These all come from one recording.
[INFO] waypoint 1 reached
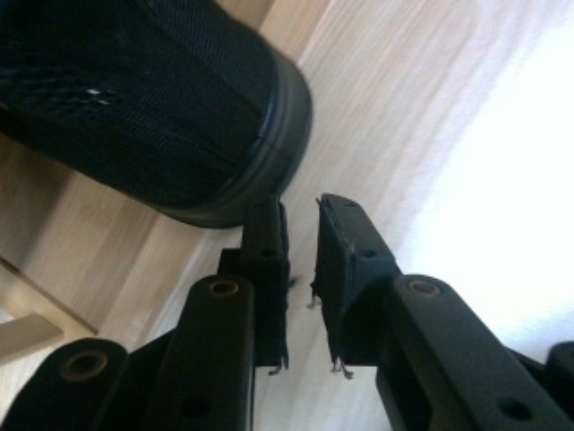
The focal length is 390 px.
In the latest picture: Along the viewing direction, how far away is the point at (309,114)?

0.160m

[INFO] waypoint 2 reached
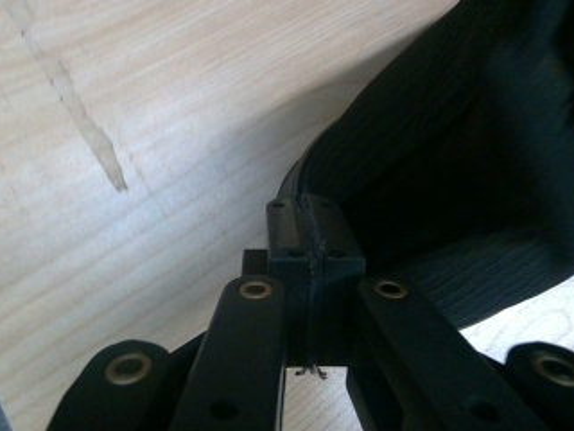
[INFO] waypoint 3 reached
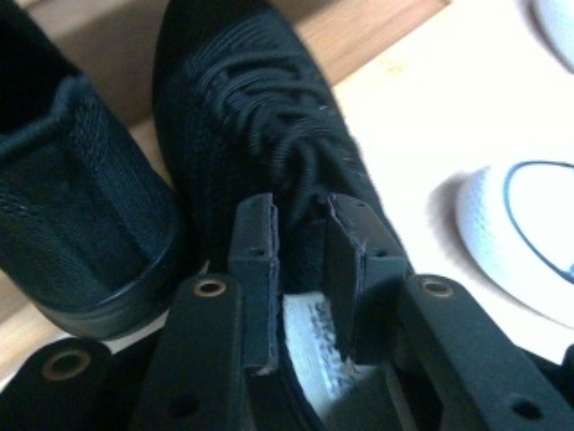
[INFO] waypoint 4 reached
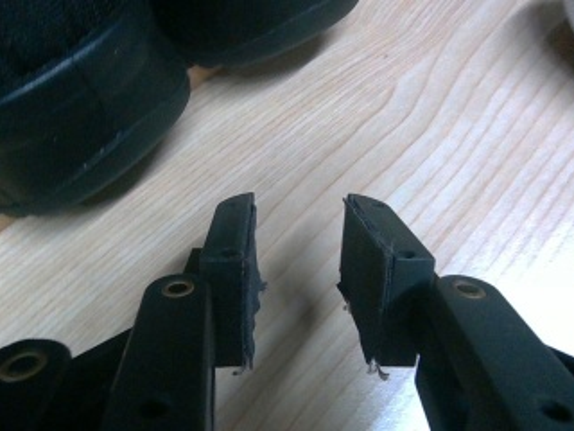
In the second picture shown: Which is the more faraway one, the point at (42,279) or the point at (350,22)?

The point at (350,22)

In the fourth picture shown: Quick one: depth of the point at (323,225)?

0.134m

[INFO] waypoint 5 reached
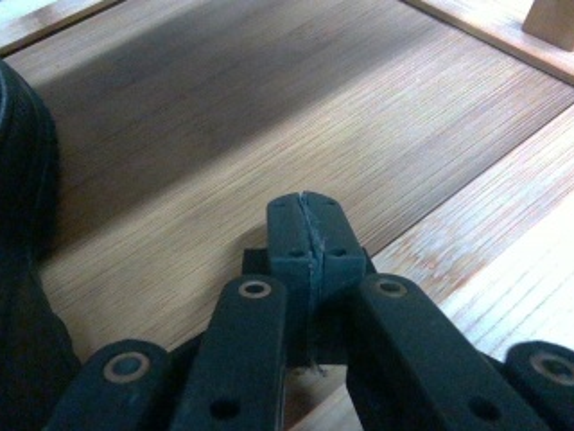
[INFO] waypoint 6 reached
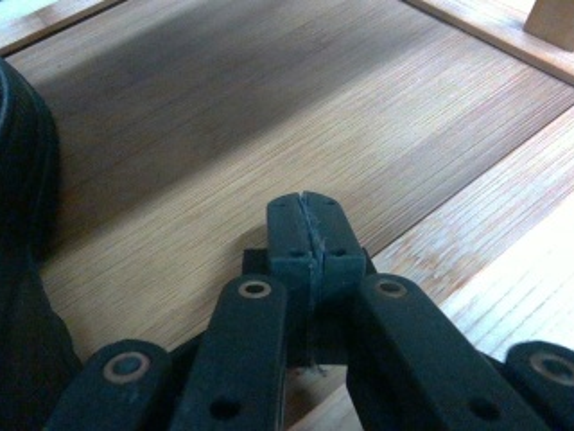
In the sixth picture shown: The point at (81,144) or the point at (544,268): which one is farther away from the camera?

The point at (81,144)

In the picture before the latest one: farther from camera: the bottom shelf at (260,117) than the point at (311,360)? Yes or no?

Yes

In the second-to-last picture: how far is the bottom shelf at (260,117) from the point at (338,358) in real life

0.093m

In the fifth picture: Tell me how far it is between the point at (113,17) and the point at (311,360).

0.193m

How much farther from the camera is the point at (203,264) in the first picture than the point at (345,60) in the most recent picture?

0.031m

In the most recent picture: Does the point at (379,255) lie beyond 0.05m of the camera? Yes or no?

Yes

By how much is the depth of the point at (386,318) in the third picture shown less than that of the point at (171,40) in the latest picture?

0.094m

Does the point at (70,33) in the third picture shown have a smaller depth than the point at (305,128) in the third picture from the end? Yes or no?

No

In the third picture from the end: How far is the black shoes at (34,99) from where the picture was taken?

0.089m

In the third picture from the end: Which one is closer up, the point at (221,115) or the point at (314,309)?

The point at (314,309)

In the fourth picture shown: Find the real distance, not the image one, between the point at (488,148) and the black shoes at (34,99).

0.147m

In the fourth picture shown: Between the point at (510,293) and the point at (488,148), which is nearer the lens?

The point at (510,293)

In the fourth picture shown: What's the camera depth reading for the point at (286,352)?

0.115m

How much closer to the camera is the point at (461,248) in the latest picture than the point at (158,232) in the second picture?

0.049m

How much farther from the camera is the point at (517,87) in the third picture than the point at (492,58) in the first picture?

0.132m

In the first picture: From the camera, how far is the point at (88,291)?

0.193m

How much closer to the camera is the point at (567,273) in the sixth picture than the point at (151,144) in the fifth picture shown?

0.033m

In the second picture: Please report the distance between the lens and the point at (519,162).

0.155m

